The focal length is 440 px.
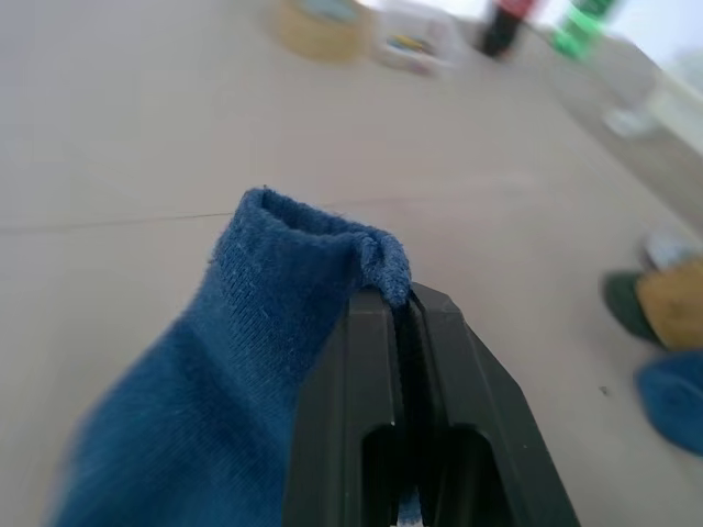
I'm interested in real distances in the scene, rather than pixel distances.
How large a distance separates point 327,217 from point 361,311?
0.036 meters

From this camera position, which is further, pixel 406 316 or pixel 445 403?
pixel 406 316

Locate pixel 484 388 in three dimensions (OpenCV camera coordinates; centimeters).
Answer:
(1.9, 1.8, 6.3)

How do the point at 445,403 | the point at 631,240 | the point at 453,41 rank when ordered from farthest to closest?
the point at 453,41
the point at 631,240
the point at 445,403

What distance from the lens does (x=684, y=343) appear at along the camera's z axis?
13.41 inches

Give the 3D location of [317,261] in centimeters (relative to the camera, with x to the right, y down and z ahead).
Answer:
(-0.8, -0.1, 9.8)

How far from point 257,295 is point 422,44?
0.562 meters

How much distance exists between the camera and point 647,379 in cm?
32.0

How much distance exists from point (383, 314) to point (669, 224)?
517 millimetres

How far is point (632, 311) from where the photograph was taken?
14.50 inches

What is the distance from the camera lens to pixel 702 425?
11.58 inches

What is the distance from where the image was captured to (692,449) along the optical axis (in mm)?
298

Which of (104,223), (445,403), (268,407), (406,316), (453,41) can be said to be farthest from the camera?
(453,41)

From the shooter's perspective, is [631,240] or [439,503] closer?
[439,503]

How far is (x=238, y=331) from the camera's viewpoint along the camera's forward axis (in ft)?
0.355

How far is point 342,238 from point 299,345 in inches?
1.06

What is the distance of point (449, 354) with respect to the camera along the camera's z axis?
0.067 m

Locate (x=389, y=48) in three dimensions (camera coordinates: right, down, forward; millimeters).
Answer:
(48, -273, 541)

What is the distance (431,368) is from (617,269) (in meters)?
0.406

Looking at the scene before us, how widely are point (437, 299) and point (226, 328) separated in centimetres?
5.8

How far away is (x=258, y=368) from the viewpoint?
4.20 inches

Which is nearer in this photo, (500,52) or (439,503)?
(439,503)

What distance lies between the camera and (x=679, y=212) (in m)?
0.484
